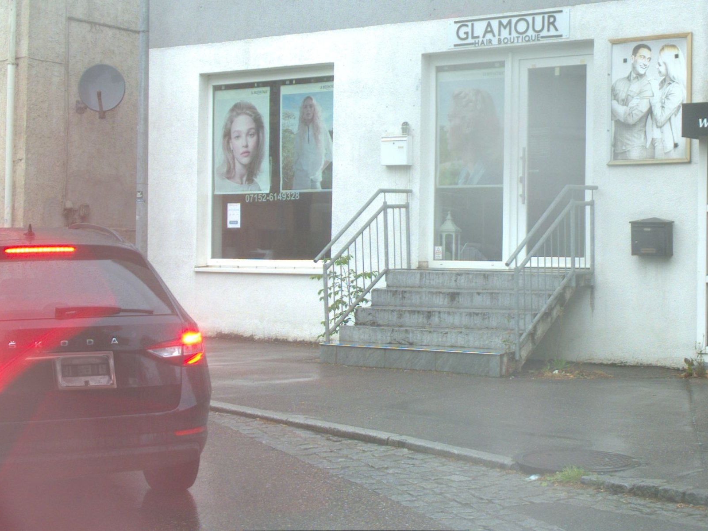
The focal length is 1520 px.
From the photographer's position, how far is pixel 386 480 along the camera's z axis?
9.05 meters

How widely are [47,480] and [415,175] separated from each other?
987 centimetres

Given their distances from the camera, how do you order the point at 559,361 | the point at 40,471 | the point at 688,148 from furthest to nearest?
1. the point at 559,361
2. the point at 688,148
3. the point at 40,471

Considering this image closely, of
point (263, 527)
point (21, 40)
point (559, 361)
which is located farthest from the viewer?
point (21, 40)

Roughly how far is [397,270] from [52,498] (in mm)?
9864

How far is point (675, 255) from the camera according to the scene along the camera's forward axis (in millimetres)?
14782

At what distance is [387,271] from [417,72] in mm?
2220

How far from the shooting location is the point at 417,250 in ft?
55.0

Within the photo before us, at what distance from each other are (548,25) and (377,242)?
3.12 metres

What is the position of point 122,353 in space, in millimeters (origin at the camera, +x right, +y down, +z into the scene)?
(-1120, 421, 7324)

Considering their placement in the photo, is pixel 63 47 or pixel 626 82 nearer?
pixel 626 82

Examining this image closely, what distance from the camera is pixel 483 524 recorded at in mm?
7942

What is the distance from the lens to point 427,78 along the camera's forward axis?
54.8 ft

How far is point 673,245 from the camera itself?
14.8m

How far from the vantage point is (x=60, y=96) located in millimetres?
21263

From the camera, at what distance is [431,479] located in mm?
9276

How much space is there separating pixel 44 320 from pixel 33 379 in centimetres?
29

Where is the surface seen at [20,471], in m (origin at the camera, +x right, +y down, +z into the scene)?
(-1.58, 0.97, 7.18)

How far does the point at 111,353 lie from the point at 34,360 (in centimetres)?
37

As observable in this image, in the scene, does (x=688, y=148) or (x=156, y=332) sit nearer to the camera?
(x=156, y=332)

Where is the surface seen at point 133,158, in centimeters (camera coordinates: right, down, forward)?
(-330, -159, 2268)

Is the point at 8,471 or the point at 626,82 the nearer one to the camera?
the point at 8,471

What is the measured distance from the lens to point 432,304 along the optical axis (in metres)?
15.6
